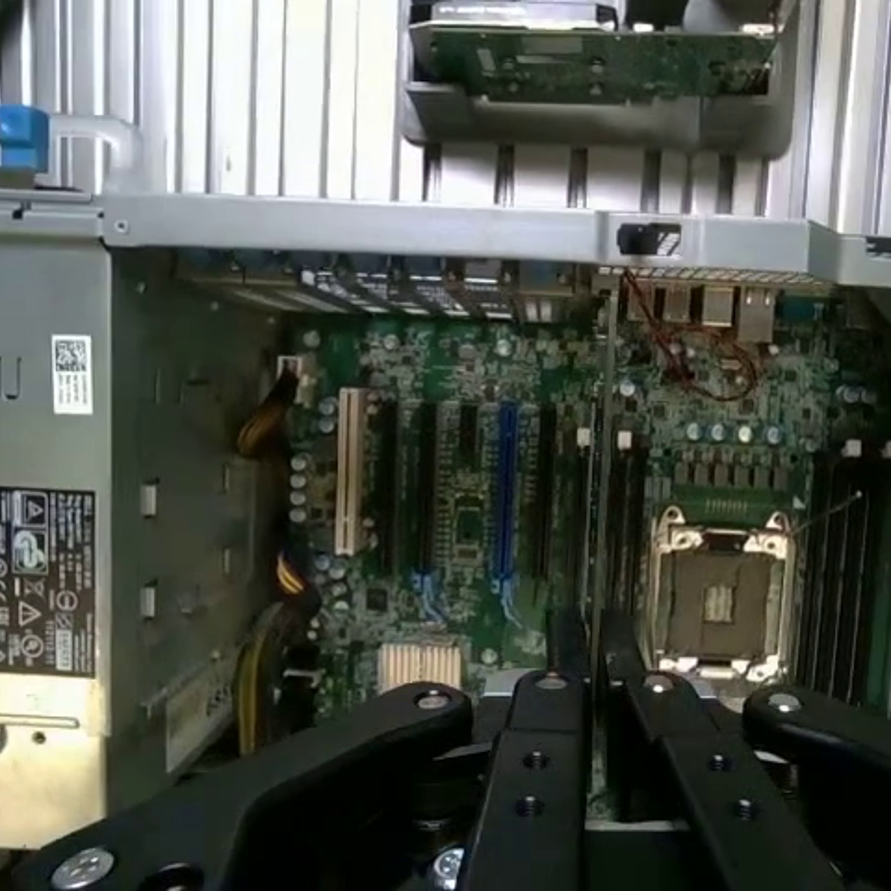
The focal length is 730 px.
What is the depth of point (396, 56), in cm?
38.9
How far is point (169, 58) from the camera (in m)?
0.391
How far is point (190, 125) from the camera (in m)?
0.393
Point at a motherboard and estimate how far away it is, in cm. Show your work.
Pixel: (496, 472)
Edge pixels: (290, 513), (813, 476)
Size in pixels = sqrt((813 - 290)**2 + (513 - 476)**2) = 524 px
Real size ~ 27.5 cm
Depth = focal length * real size / size in pixels = 730 * 27.5 / 524 = 38.3 cm
